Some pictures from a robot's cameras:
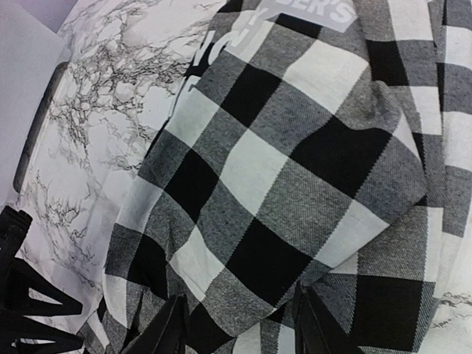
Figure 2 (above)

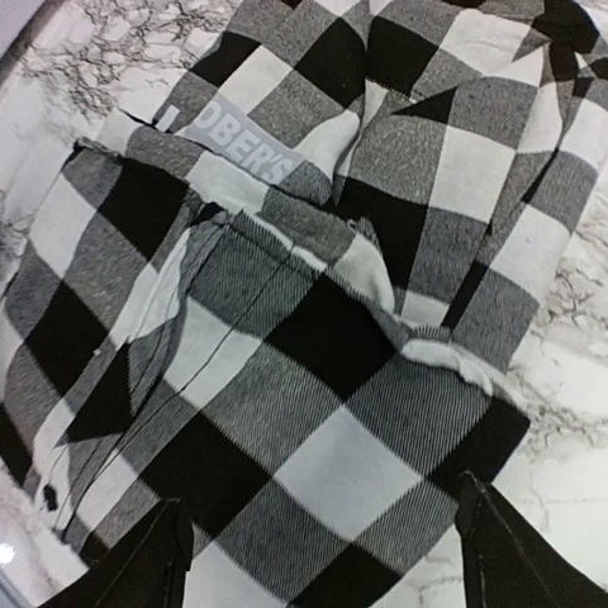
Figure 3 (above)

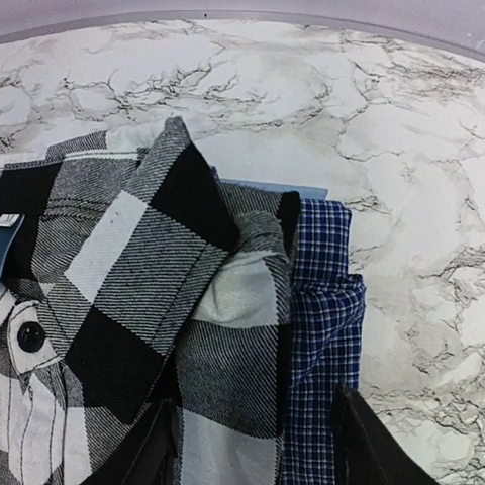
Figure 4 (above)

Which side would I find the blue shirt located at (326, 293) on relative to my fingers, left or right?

right

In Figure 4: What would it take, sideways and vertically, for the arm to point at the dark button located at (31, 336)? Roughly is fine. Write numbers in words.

eight centimetres left, zero centimetres up

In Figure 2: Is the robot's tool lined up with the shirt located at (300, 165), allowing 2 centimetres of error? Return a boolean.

false

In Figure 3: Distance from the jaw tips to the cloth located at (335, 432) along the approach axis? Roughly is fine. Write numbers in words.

five centimetres

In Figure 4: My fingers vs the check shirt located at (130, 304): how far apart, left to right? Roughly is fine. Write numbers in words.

four centimetres left

